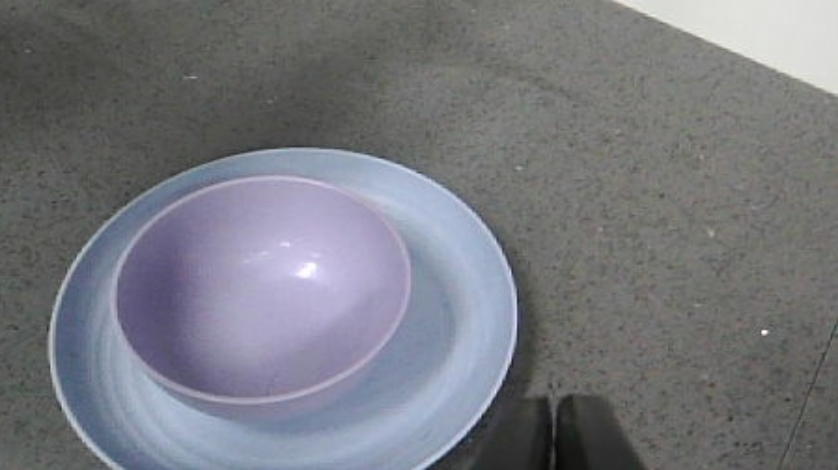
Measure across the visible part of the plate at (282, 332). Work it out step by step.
Actual size ~ 21.5 cm
Edge pixels: (51, 332), (516, 332)
Size in pixels = 516 - 51 = 465 px
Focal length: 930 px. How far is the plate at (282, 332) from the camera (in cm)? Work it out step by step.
Distance from the camera = focal length * actual size / size in pixels = 930 * 21.5 / 465 = 43.0 cm
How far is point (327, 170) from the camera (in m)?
0.529
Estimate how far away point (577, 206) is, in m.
0.572
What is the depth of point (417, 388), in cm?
46.0
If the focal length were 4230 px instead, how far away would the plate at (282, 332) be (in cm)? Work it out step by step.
Distance from the camera = focal length * actual size / size in pixels = 4230 * 21.5 / 465 = 195.6 cm
